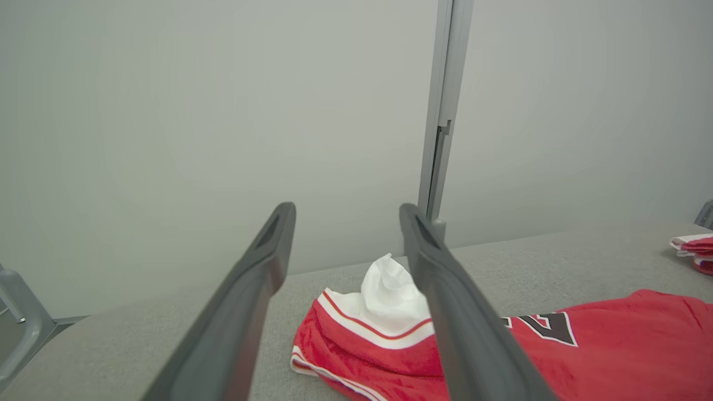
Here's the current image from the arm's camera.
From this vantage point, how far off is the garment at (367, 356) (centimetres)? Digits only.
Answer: 25.7
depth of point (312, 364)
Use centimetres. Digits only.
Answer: 26.1
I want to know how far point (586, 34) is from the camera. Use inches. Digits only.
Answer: 21.5
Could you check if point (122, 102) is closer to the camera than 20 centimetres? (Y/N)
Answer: N
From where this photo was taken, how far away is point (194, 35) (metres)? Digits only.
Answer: 0.444
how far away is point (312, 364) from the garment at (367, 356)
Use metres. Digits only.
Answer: 0.054
